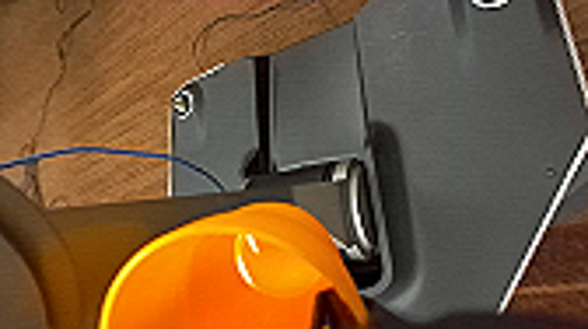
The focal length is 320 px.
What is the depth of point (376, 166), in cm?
38.9
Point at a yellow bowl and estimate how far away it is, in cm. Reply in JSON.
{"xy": [232, 271], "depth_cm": 15.9}
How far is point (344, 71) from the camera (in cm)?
51.2
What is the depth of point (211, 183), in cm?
58.6
